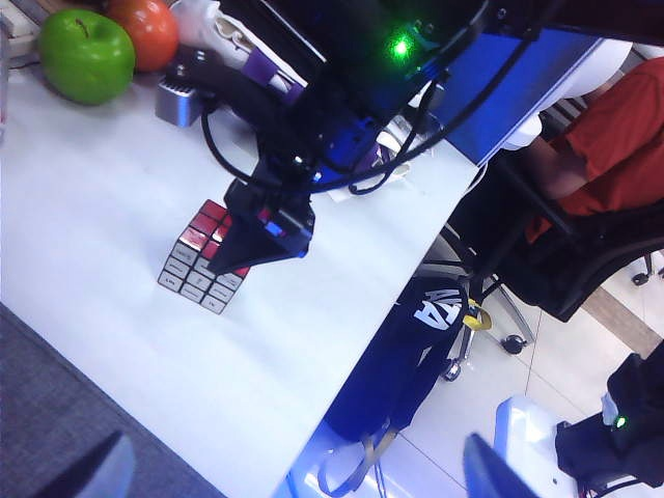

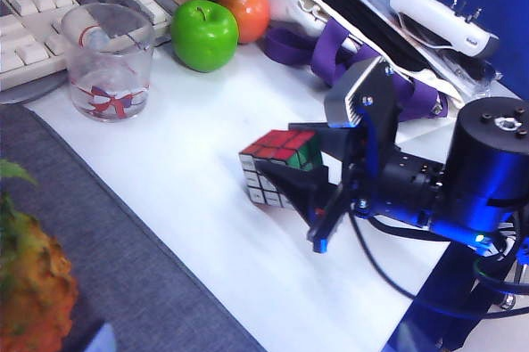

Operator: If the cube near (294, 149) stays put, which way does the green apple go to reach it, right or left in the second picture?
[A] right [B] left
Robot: A
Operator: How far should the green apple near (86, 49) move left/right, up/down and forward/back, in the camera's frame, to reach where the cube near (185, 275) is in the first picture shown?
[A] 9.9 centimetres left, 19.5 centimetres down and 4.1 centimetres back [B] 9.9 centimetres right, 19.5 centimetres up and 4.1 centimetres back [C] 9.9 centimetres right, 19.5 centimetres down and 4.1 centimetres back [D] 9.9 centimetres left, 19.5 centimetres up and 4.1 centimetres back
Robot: C
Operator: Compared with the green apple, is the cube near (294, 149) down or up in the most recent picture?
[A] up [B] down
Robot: B
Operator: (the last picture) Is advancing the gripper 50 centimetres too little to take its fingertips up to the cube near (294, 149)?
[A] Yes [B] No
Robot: B
